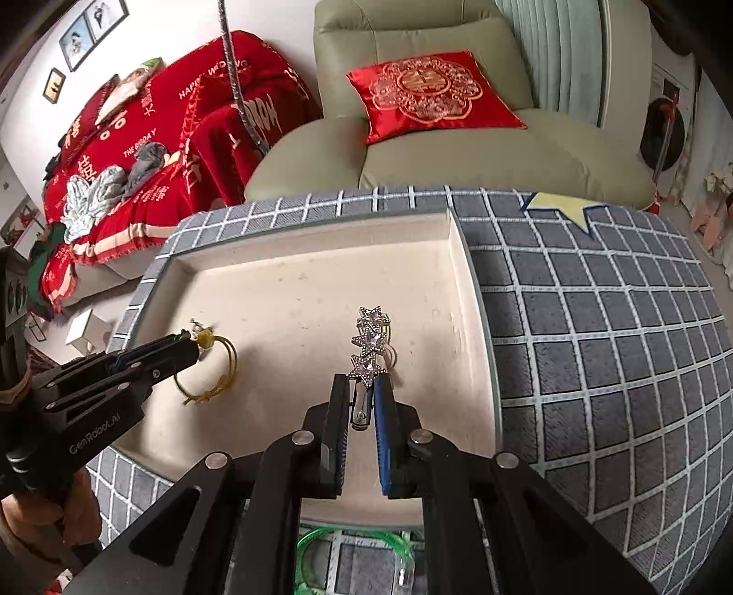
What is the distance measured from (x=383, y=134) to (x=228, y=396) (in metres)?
0.655

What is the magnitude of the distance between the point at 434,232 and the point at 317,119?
130.1cm

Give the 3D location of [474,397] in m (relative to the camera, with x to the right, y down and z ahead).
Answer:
(0.069, 0.051, 0.154)

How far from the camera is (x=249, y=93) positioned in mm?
743

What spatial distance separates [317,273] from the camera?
23.2 centimetres

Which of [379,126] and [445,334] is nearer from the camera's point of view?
[445,334]

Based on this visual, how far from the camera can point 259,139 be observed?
62.8 cm

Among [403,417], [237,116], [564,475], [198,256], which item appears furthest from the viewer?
[237,116]

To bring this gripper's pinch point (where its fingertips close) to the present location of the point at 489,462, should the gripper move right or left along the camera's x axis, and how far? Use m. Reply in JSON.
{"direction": "right", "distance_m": 0.035}

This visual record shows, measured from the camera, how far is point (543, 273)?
192 mm

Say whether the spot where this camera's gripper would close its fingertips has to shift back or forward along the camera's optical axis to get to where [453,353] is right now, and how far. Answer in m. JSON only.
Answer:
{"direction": "forward", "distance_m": 0.044}

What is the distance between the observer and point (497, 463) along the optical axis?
0.193 feet

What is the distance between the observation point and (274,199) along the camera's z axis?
0.323 meters

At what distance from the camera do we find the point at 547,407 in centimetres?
13.9

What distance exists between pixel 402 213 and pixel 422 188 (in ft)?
0.304

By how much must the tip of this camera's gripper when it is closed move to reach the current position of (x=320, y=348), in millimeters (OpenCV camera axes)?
(-28, -12, 63)

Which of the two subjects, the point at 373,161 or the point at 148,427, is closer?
the point at 148,427

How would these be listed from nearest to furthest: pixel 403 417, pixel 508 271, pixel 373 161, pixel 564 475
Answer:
pixel 403 417 → pixel 564 475 → pixel 508 271 → pixel 373 161

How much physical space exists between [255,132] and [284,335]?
0.683 meters

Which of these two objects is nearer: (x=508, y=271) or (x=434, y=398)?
(x=434, y=398)

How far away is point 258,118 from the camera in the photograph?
0.727 m

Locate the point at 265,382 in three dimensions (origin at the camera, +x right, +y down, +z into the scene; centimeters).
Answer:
(-6.5, 4.9, 18.6)

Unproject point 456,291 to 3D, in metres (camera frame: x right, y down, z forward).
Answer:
(0.071, -0.016, 0.197)

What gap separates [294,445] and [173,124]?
1.596 metres

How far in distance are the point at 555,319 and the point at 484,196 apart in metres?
0.154

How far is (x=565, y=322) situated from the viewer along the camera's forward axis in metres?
0.166

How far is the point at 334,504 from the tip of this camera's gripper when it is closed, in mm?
76
